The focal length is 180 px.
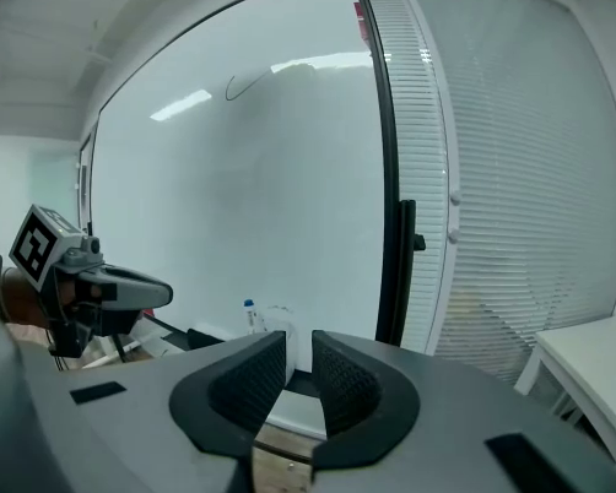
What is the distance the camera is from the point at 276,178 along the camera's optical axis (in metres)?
0.281

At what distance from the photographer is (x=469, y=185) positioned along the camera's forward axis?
422mm

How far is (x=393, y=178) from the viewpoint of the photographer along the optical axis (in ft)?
0.762

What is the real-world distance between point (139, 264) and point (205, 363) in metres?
0.600

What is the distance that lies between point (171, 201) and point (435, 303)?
774 mm

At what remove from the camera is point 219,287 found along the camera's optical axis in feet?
1.153

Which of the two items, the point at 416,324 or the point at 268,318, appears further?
the point at 416,324

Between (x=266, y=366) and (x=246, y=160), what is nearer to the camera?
(x=266, y=366)

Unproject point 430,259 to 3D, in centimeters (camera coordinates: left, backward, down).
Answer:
(-36.0, -49.2, 4.1)

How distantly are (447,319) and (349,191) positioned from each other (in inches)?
22.13

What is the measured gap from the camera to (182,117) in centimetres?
31.9

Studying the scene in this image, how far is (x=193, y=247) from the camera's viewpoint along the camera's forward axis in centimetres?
35.6

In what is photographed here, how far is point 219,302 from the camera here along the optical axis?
35.9 cm

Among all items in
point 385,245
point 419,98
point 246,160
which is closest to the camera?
point 385,245

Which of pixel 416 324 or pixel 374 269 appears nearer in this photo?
pixel 374 269

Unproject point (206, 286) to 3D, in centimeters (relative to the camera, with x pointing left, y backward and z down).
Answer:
(21.4, -36.2, 8.6)

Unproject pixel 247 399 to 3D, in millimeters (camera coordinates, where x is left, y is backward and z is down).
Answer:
(27, -69, 70)

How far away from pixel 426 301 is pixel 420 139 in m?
0.487

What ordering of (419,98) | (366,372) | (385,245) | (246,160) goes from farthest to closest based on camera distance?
1. (419,98)
2. (246,160)
3. (385,245)
4. (366,372)

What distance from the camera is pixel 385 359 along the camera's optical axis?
0.071 metres

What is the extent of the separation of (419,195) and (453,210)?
11.1 cm

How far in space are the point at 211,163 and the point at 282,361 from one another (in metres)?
0.355

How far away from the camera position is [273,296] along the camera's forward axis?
317 mm
